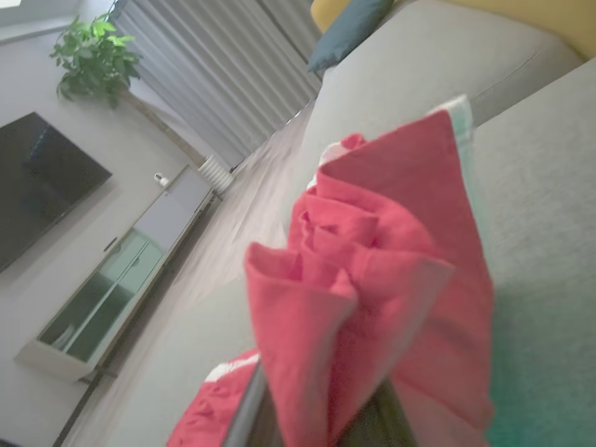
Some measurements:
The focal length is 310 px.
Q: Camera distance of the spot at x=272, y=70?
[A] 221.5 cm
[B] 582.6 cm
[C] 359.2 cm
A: C
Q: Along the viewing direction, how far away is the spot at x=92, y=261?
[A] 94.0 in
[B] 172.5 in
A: A
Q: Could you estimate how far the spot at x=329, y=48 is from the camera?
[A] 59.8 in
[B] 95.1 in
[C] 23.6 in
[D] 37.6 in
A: A
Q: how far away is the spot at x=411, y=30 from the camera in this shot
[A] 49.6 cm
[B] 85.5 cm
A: B
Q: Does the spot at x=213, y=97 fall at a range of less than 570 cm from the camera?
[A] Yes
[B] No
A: A
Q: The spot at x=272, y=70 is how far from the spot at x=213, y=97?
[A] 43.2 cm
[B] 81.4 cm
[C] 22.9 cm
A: B
